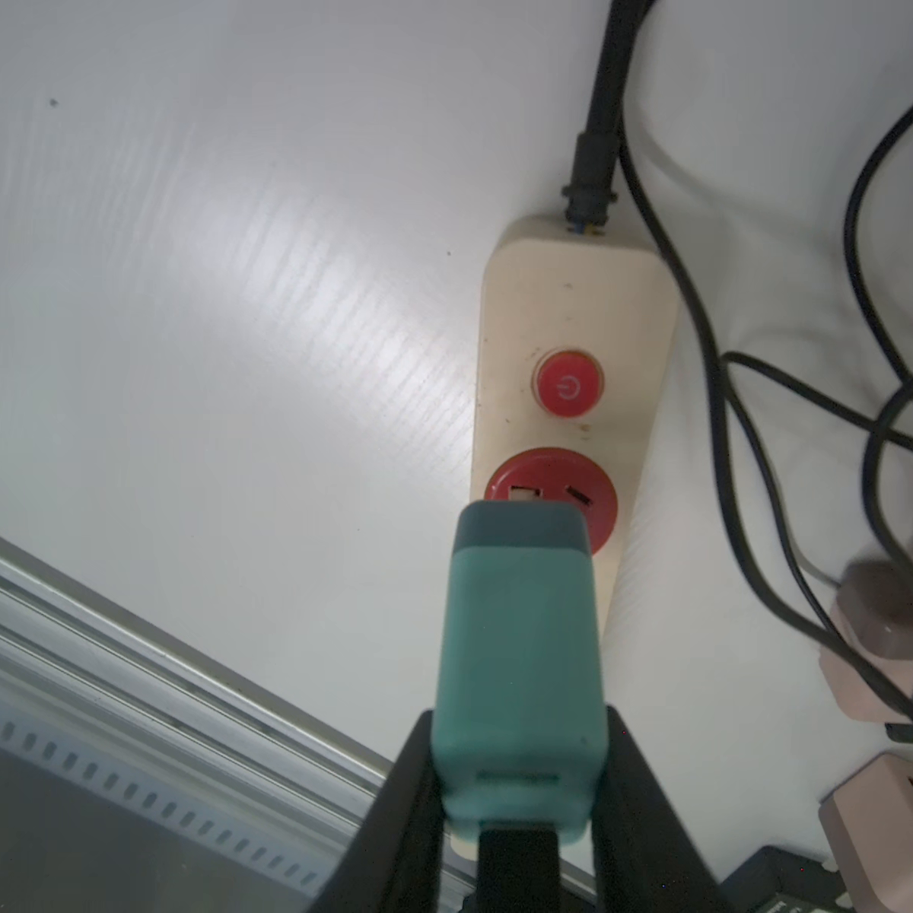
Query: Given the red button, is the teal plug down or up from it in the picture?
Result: down
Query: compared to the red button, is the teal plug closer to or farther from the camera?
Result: closer
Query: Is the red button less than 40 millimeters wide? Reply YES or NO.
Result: YES.
